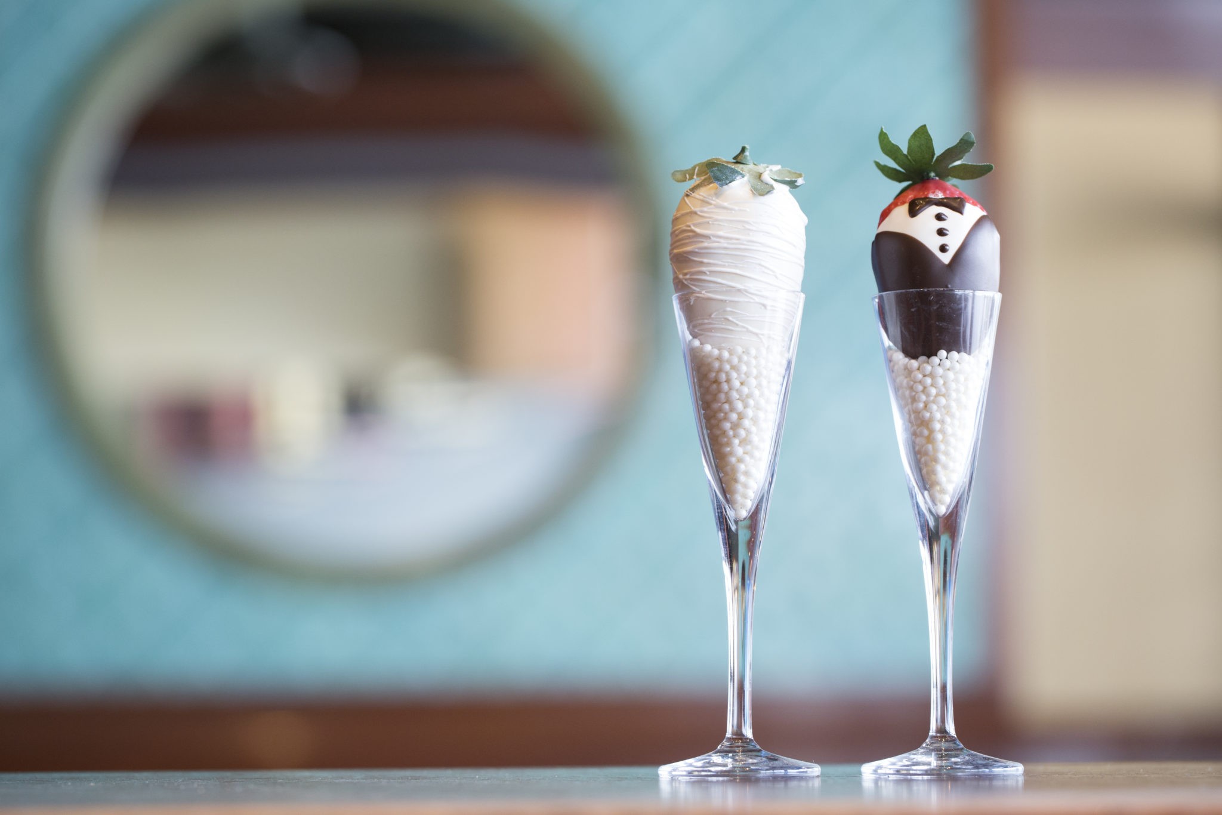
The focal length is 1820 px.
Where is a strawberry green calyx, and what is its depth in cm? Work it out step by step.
Pixel: (742, 170)
Endpoints: (672, 172), (802, 177)
Size in the image = sqrt((802 - 672)**2 + (177 - 172)**2) = 130 px
Actual size ~ 5.1 cm
Depth = focal length * actual size / size in the image = 1820 * 5.1 / 130 = 71.4 cm
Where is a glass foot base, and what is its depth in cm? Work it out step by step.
Pixel: (738, 764)
Endpoints: (657, 768), (817, 764)
Size in the image = sqrt((817 - 657)**2 + (768 - 764)**2) = 160 px
Actual size ~ 6.0 cm
Depth = focal length * actual size / size in the image = 1820 * 6.0 / 160 = 68.2 cm
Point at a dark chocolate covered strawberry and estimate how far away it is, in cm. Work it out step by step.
Pixel: (934, 221)
Endpoints: (918, 127), (945, 287)
Size in the image = sqrt((945 - 918)**2 + (287 - 127)**2) = 162 px
Actual size ~ 6.3 cm
Depth = focal length * actual size / size in the image = 1820 * 6.3 / 162 = 70.8 cm
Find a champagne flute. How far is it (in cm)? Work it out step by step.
Pixel: (740, 479)
Endpoints: (740, 288), (740, 776)
Size in the image = 776 - 288 = 488 px
Actual size ~ 18.8 cm
Depth = focal length * actual size / size in the image = 1820 * 18.8 / 488 = 70.1 cm
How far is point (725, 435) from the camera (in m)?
0.703
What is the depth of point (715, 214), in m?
0.709
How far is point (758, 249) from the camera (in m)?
0.704
